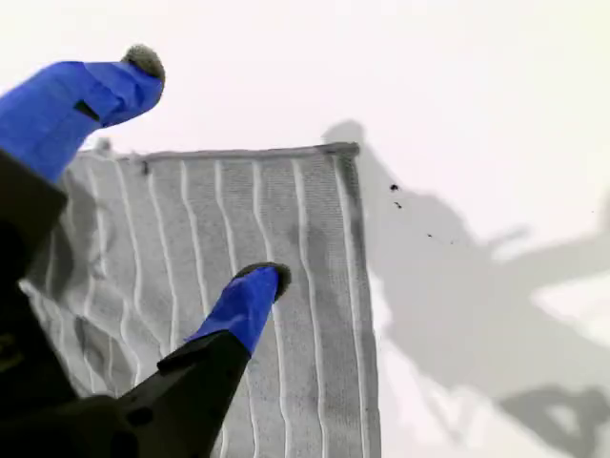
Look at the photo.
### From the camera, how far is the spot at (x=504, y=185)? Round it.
~0.18 m

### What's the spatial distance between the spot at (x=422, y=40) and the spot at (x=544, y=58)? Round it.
~0.05 m

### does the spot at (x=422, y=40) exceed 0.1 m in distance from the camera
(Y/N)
Y

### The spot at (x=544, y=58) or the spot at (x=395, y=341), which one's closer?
The spot at (x=544, y=58)

